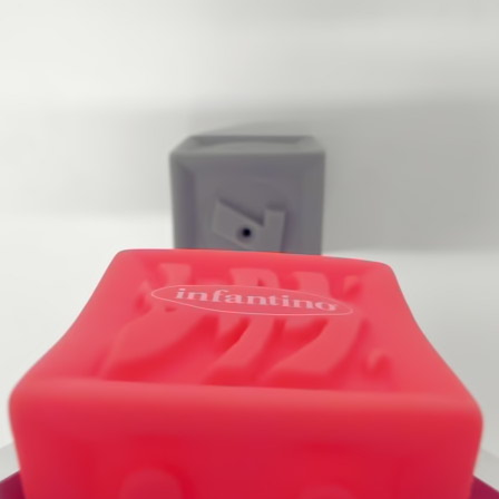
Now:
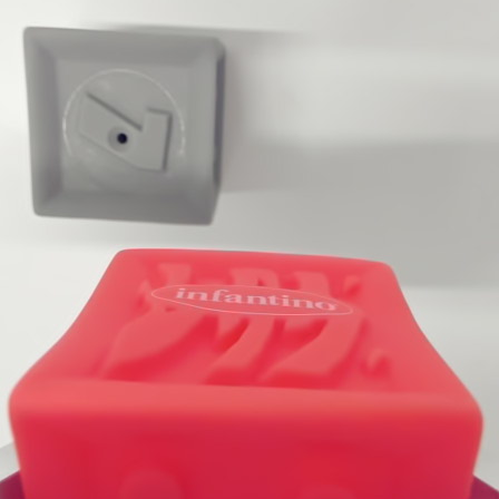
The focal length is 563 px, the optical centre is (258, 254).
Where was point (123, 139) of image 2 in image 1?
[247, 233]
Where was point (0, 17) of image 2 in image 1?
[120, 124]
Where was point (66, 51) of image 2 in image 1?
[203, 169]
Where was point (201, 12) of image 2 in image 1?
[290, 109]
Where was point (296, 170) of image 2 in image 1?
[375, 234]
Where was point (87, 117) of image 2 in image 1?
[218, 218]
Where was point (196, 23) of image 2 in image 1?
[286, 118]
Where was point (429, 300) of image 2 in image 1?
[496, 337]
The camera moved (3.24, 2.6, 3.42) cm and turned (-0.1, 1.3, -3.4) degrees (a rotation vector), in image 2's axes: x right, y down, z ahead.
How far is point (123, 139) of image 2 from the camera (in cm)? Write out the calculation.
Match in image 1: (247, 233)
Lens distortion: small
With the camera's turn undone = (247, 233) rotated by (0.1, -1.3, 3.4) degrees = (236, 231)
Disparity in x = 236 - 123 = 113 px
Pixels from centre = 236 - 258 = -22 px
Depth = (focal length * move right - pixels from centre * move ahead) / disparity = (563 * 3.24 - (-22) * 3.42) / 113 = (1824.12 - (-75.24)) / 113 = 1899.36 / 113 = 16.8 cm
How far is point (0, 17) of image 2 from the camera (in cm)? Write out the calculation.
Match in image 1: (120, 124)
Lens distortion: small
With the camera's turn undone = (120, 124) rotated by (0.1, -1.3, 3.4) degrees = (114, 114)
Disparity in x = 114 - 0 = 114 px
Pixels from centre = 114 - 258 = -144 px
Depth = (focal length * move right - pixels from centre * move ahead) / disparity = (563 * 3.24 - (-144) * 3.42) / 114 = (1824.12 - (-492.48)) / 114 = 2316.6 / 114 = 20.3 cm
